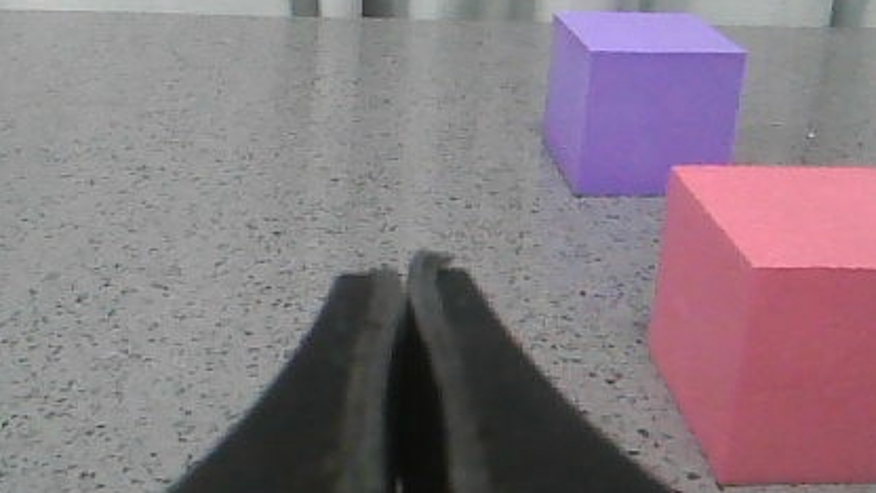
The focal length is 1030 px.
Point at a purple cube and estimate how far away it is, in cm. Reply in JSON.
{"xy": [643, 83], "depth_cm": 39.4}
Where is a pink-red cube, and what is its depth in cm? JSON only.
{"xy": [826, 319], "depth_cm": 23.7}
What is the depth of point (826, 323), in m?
0.237
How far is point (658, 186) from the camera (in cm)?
40.9
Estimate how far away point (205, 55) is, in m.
0.568
